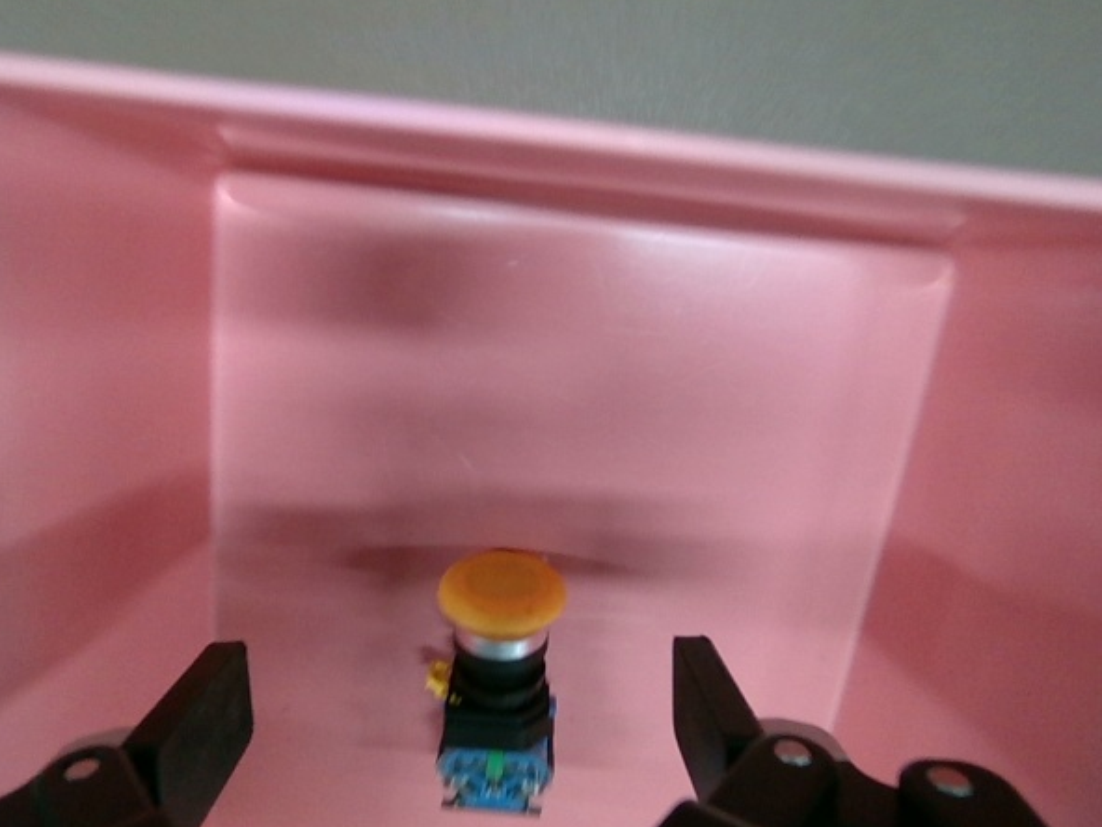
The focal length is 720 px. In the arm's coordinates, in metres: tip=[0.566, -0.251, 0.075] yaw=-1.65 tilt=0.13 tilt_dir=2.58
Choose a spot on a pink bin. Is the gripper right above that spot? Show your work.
Pink bin: pixel (268, 351)
Going straight down, the gripper lands at: (488, 532)
Gap right in the image ≈ -0.066 m
Gap up in the image ≈ 0.060 m
Image right, in the arm's axes = (cos(yaw), sin(yaw)) = (cos(-1.65), sin(-1.65)) = (-0.079, -0.997)
Image up, in the arm's axes = (-sin(yaw), cos(yaw)) = (0.997, -0.079)
Move = gap right * image right + gap up * image up = -0.066 * (-0.079, -0.997) + 0.060 * (0.997, -0.079) = (0.065, 0.061) m
Goal = tip + move = (0.566, -0.251) + (0.065, 0.061) = (0.631, -0.190) m
Distance to move = sqrt(0.065^2 + 0.061^2) = 0.089 m
Lined up (within 0.02 m)? 0.089 >= 0.02, so no
